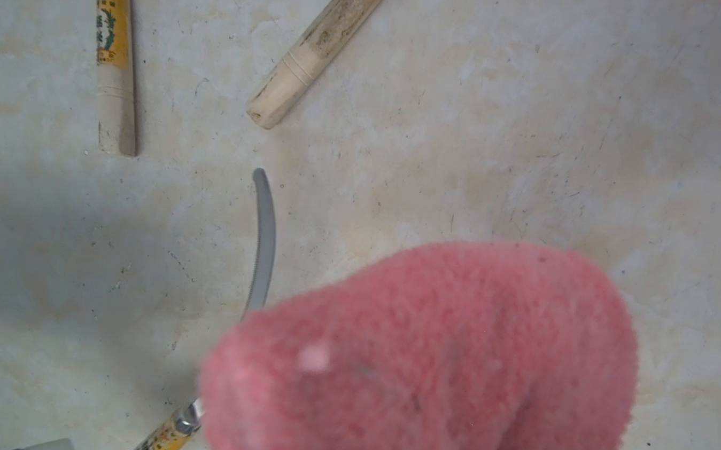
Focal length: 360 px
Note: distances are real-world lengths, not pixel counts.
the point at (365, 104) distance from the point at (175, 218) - 193 millimetres.
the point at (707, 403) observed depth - 186 millimetres.
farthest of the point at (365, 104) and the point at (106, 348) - The point at (106, 348).
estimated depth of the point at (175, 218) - 340 millimetres.
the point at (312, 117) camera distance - 286 millimetres.
